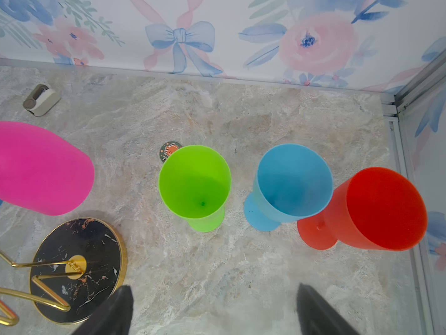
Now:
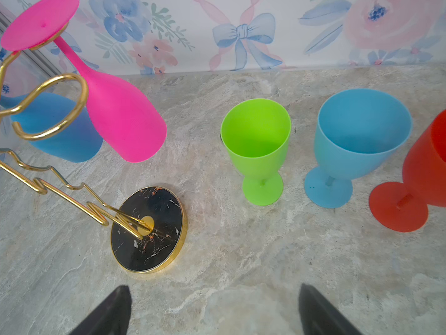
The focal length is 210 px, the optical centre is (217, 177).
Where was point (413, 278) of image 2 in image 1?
[327, 290]
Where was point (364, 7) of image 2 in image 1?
[298, 34]
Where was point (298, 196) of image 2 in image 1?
[238, 220]
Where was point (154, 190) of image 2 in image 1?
[84, 223]
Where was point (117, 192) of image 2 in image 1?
[33, 224]
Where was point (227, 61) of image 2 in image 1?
[165, 62]
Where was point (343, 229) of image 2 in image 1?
[277, 251]
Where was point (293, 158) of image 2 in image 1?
[234, 180]
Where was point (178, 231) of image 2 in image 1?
[116, 269]
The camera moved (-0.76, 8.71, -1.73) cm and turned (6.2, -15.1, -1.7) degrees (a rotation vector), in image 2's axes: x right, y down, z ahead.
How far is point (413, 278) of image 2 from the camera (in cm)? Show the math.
Same point in image 1: (327, 290)
Lens distortion: small, but non-square pixels can throw off triangulation
Depth by eye ~ 29.0 cm
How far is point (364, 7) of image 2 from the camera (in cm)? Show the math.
Same point in image 1: (298, 34)
Lens distortion: small, but non-square pixels can throw off triangulation
Depth by eye ~ 38.4 cm
